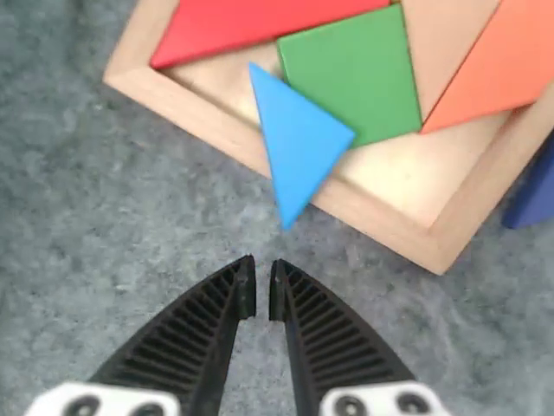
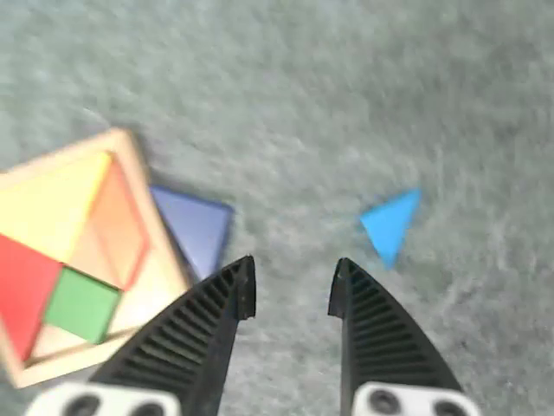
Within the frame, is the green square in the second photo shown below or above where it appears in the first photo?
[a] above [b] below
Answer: b
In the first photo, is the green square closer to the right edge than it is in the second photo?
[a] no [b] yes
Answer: b
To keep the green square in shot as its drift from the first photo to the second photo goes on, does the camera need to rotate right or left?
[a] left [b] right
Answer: a
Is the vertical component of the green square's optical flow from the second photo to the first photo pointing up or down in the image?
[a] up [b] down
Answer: a
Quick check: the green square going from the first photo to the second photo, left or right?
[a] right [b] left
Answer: b
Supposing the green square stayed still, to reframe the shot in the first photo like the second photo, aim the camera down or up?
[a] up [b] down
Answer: a
